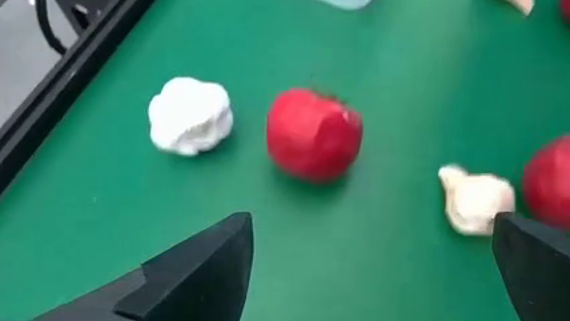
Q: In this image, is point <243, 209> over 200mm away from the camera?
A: yes
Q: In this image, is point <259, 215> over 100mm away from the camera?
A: yes
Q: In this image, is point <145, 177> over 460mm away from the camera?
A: no
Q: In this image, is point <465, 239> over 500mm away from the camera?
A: no
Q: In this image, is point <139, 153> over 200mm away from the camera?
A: yes
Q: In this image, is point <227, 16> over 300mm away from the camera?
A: yes
